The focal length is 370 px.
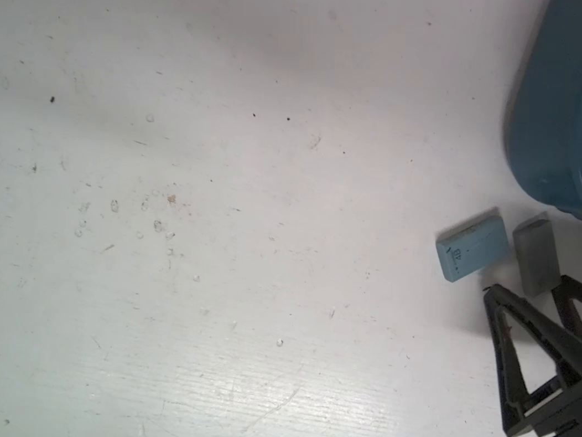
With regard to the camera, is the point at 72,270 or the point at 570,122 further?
the point at 72,270

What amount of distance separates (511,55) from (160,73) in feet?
0.660

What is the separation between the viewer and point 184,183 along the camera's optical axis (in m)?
0.204

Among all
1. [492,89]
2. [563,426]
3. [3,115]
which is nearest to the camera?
[563,426]

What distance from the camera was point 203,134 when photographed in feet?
0.667

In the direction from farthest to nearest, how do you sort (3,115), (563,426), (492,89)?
(492,89) > (3,115) > (563,426)

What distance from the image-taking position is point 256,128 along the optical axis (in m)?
0.207

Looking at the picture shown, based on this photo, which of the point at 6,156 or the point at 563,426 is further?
the point at 6,156

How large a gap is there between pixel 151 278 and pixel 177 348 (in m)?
0.040

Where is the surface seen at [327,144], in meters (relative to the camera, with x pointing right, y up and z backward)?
(0.021, 0.038, -0.213)

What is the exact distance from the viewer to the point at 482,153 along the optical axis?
0.227m

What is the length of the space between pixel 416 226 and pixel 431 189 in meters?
0.023

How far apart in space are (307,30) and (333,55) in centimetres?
1.8

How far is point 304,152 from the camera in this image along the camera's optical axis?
212 millimetres

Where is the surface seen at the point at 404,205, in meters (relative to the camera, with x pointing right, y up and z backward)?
(0.070, 0.007, -0.223)

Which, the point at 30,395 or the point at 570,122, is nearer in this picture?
the point at 570,122

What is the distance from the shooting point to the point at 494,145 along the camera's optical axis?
0.747 feet

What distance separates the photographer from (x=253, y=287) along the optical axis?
0.706ft

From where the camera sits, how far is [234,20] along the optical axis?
20.0 cm

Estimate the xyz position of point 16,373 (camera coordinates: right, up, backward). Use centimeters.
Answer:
(-14.0, -7.6, -20.2)

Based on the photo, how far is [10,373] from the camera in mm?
201

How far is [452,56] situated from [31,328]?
267 mm

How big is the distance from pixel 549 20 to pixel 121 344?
0.293 meters
